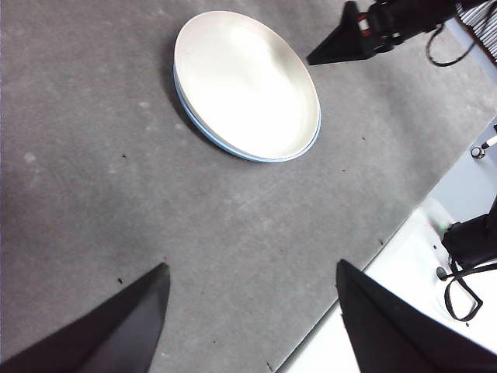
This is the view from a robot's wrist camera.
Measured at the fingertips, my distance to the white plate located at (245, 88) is 37.4 centimeters.
